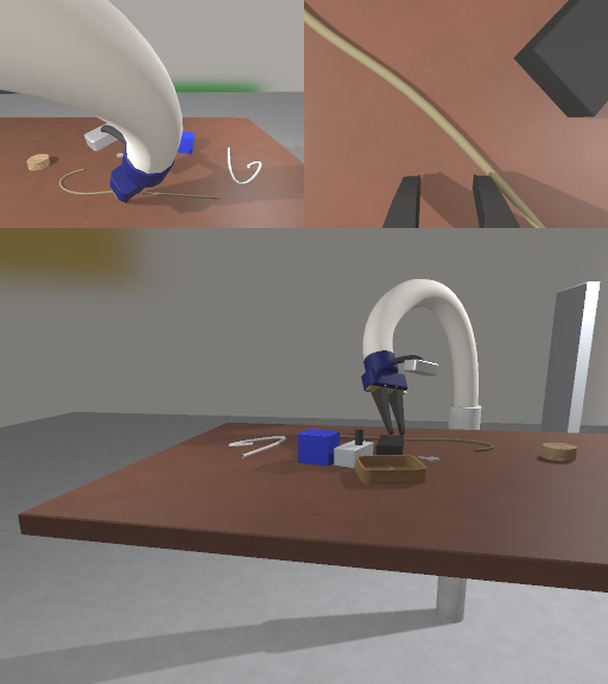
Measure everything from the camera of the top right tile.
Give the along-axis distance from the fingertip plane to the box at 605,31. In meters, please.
about 0.042 meters
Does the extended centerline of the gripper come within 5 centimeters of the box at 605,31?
no
